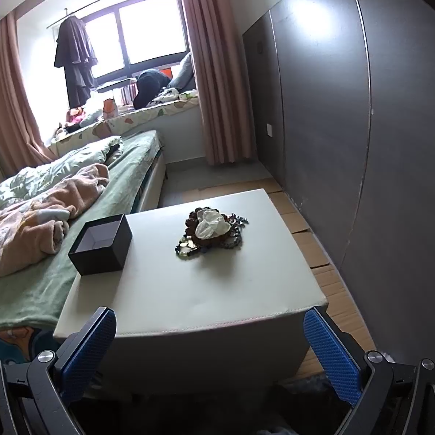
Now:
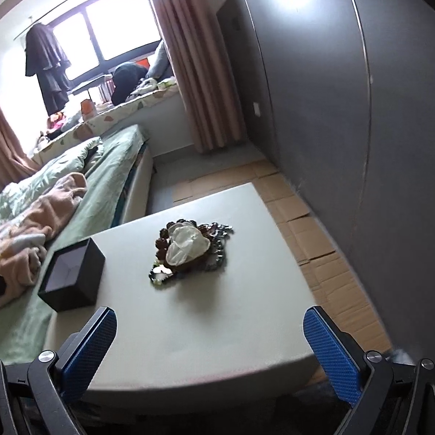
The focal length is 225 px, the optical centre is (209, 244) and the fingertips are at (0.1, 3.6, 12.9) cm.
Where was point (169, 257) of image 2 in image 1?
[198, 232]
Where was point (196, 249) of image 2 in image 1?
[219, 229]
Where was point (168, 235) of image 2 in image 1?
[196, 216]
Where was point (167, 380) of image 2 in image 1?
[190, 326]
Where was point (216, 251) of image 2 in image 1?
[234, 234]
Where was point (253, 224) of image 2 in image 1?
[265, 220]
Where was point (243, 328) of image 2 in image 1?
[255, 289]
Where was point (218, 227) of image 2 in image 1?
[236, 218]
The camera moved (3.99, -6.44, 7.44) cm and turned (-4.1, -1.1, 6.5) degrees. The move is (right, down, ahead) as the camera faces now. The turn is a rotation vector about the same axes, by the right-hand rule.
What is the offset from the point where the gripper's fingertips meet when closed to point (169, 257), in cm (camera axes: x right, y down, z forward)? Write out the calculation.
Same point in image 1: (198, 232)
Lens distortion: small
With the camera's turn undone = (198, 232) rotated by (4.1, 1.1, -6.5) degrees = (200, 217)
Parallax in y = 217 − 257 = -40 px
Pixels from centre = 217 − 244 = -27 px
Depth = (focal length × move down − pixels from centre × move ahead) ÷ parallax = (225 × (-6.44) − (-27) × 7.44) ÷ (-40) = (-1449 − (-200.88)) ÷ (-40) = -1248.12 ÷ (-40) = 31.2 cm
Right of the camera = (x − centre x) × depth ÷ focal length = (169 − 209) × 31.2 ÷ 225 = -5.5 cm
Down from the camera = (y − centre y) × depth ÷ focal length = (257 − 244) × 31.2 ÷ 225 = 1.8 cm
From the fingertips = (right, down, depth) − fingertips = (-5.5, 1.8, 31.2) − (0.1, 3.6, 12.9) = (-5.6, -1.8, 18.3) cm
Would closing now pinch that exact spot? no
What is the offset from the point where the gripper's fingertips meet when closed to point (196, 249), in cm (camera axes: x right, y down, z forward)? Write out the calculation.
Same point in image 1: (219, 229)
Lens distortion: small
With the camera's turn undone = (219, 229) rotated by (4.1, 1.1, -6.5) degrees = (221, 211)
Parallax in y = 211 − 249 = -38 px
Pixels from centre = 211 − 244 = -33 px
Depth = (focal length × move down − pixels from centre × move ahead) ÷ parallax = (225 × (-6.44) − (-33) × 7.44) ÷ (-38) = (-1449 − (-245.52)) ÷ (-38) = -1203.48 ÷ (-38) = 31.7 cm
Right of the camera = (x − centre x) × depth ÷ focal length = (196 − 209) × 31.7 ÷ 225 = -1.8 cm
Down from the camera = (y − centre y) × depth ÷ focal length = (249 − 244) × 31.7 ÷ 225 = 0.7 cm
From the fingertips = (right, down, depth) − fingertips = (-1.8, 0.7, 31.7) − (0.1, 3.6, 12.9) = (-1.9, -2.9, 18.8) cm
Would closing now pinch that exact spot? no
